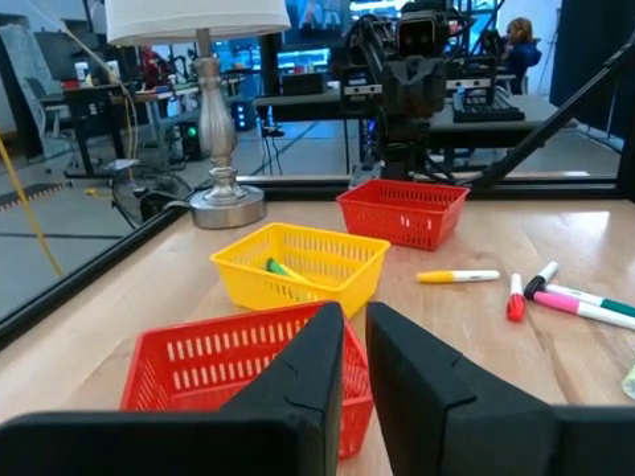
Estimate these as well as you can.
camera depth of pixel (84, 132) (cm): 377
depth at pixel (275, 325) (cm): 34
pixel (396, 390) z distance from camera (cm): 8
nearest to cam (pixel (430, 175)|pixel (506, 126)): pixel (430, 175)
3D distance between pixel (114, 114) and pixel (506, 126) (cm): 380
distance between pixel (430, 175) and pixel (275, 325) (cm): 52
